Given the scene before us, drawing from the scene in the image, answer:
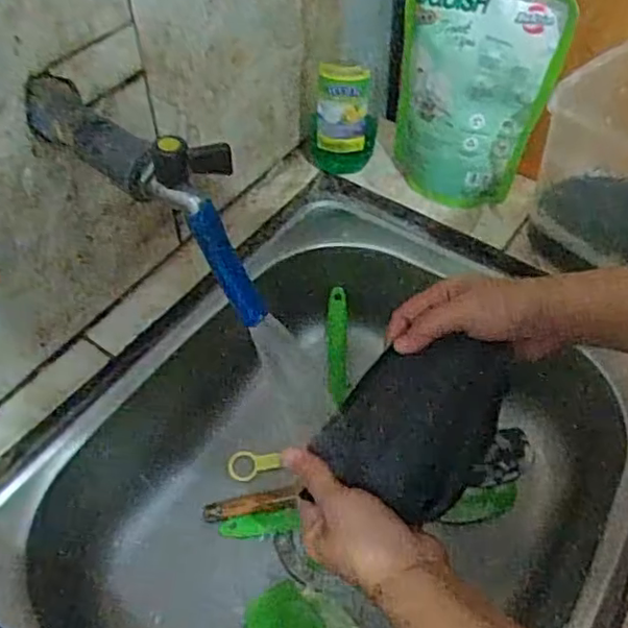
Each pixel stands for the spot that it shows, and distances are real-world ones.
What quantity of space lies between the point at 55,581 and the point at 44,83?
382mm

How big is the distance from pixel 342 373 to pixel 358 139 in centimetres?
23.5

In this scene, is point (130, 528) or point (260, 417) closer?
point (130, 528)

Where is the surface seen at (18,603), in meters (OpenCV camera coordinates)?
(-0.196, 0.192, 0.425)

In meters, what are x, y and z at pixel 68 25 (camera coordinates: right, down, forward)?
(-0.144, -0.169, 0.376)

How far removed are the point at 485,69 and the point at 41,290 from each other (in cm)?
38.0

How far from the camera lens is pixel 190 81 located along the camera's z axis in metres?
0.49

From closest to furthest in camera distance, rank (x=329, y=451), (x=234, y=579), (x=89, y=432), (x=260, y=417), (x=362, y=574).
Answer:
(x=362, y=574) < (x=329, y=451) < (x=89, y=432) < (x=234, y=579) < (x=260, y=417)

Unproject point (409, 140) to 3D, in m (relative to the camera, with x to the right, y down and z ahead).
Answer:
(0.091, -0.165, 0.611)

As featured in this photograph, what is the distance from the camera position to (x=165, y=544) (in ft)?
1.87

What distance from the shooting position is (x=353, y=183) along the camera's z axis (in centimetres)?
64.8

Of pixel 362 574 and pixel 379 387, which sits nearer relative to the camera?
pixel 362 574

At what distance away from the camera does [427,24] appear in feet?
1.73

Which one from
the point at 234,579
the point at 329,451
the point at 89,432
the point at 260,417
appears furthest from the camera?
the point at 260,417

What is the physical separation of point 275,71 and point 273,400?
0.31 m

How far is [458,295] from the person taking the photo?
1.439 feet

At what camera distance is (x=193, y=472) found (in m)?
0.61

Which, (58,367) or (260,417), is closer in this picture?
(58,367)

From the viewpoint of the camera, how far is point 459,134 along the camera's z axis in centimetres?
56.3

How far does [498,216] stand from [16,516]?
0.48m

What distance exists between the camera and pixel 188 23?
1.491ft

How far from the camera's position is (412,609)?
338 millimetres

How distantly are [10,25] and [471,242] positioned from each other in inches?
15.97
